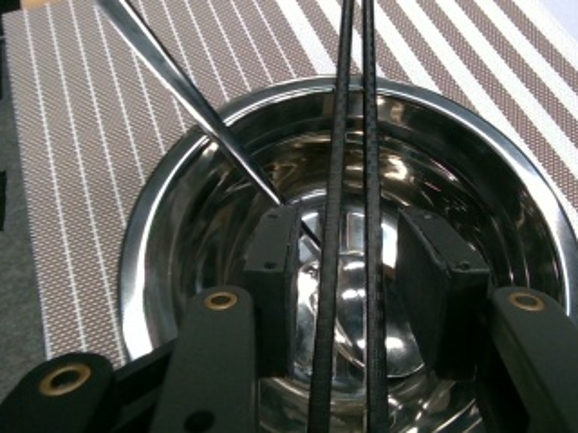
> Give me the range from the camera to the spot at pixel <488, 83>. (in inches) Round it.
8 in
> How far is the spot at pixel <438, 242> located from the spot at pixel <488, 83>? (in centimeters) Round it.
16 cm
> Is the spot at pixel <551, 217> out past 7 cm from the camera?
yes
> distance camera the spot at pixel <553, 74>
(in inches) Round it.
8 in
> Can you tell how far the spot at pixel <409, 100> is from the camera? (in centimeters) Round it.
14 cm
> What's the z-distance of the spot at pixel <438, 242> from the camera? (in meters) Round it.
0.08 m
